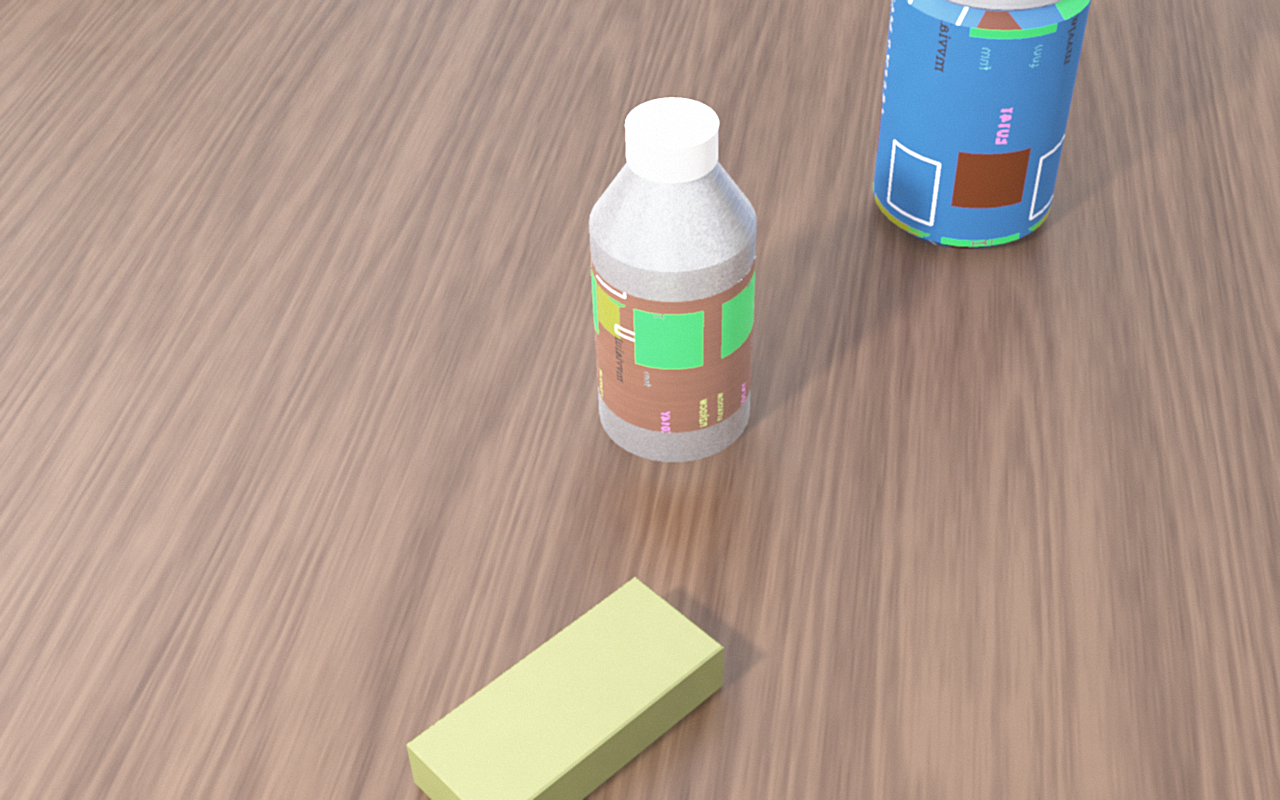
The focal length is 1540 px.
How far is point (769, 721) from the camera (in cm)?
47.9
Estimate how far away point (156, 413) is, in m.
0.589
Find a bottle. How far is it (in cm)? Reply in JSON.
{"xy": [673, 289], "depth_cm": 50.9}
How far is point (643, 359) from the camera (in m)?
0.532
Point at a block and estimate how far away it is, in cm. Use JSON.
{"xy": [573, 705], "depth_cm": 46.0}
